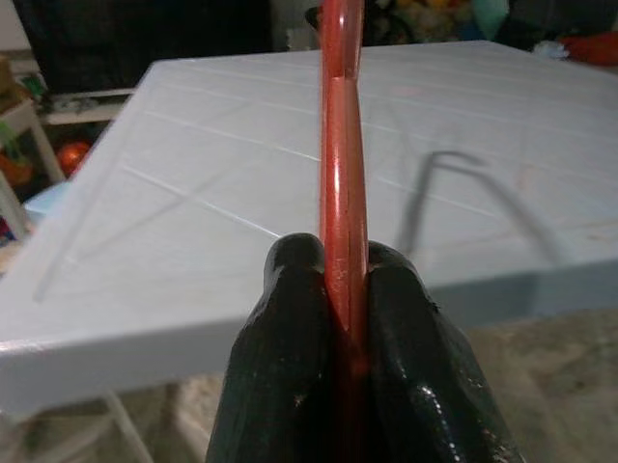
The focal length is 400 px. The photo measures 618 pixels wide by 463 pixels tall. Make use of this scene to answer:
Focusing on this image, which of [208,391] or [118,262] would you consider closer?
[118,262]

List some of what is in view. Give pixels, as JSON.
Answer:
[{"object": "red hanger", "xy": [341, 145]}]

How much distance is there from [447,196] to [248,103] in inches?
12.25

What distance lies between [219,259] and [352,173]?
15.0 centimetres

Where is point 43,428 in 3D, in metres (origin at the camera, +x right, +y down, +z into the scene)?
(-0.604, 0.450, 0.887)

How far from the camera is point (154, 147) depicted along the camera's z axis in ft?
1.250

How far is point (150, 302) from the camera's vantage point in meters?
0.198

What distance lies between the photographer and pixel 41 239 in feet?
0.807

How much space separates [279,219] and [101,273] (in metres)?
0.108

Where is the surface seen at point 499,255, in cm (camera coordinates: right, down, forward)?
(10.7, 1.5, 22.6)

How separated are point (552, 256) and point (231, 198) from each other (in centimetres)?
20.9

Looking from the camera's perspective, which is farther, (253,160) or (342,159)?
(253,160)

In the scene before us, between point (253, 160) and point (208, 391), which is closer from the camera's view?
point (253, 160)

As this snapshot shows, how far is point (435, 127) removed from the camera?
412 millimetres

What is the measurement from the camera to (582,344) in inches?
41.08

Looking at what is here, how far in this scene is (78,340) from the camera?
7.09 inches

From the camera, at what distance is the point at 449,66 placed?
2.368 ft

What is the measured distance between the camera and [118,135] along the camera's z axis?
413 millimetres
